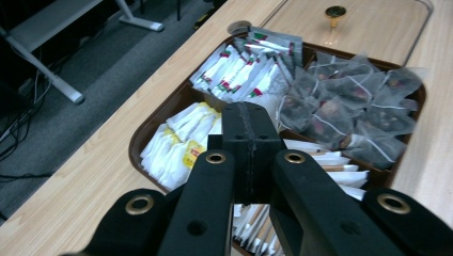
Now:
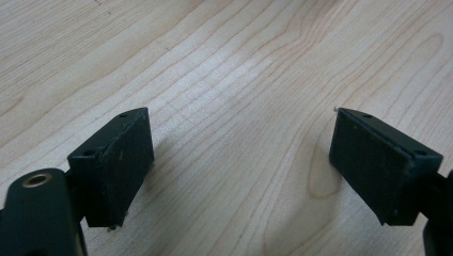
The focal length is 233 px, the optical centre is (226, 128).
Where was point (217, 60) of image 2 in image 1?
out of view
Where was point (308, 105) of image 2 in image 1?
out of view
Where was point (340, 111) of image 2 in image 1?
on the gripper
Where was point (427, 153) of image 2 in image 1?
on the gripper
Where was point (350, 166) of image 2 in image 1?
on the gripper
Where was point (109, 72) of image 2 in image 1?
out of view
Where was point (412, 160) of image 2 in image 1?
on the gripper
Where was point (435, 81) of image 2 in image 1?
out of view
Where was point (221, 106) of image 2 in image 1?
out of view
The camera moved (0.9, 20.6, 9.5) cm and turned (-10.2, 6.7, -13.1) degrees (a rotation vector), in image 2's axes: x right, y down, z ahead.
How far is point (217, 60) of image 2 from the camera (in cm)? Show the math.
In image 1: out of view, so can't triangulate
Estimated depth ≈ 12.5 cm
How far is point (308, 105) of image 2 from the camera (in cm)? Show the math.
In image 1: out of view, so can't triangulate
Estimated depth ≈ 11.4 cm
